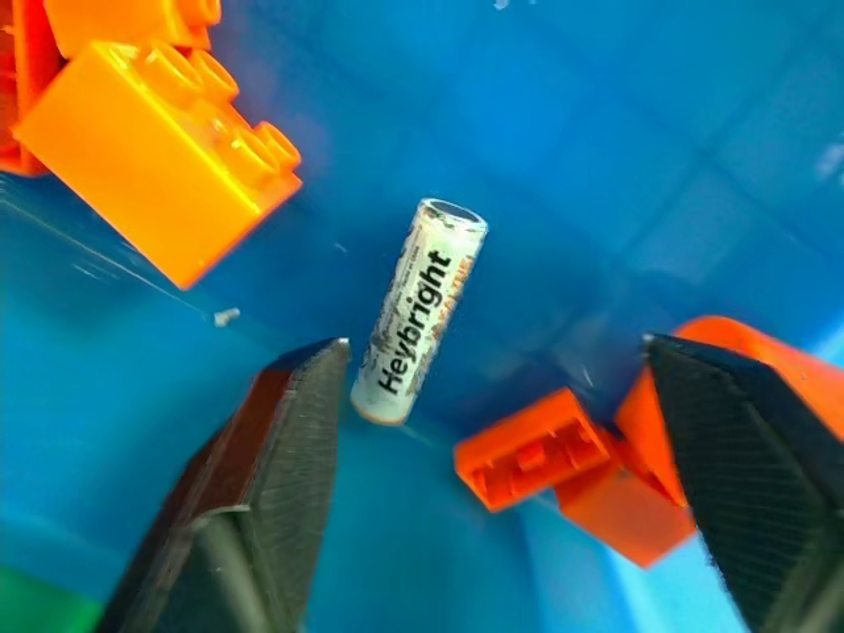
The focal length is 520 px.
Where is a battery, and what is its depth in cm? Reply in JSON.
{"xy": [446, 234], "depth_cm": 9.6}
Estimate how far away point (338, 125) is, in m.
0.10
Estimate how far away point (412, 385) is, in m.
0.11
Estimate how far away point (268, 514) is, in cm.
6.1
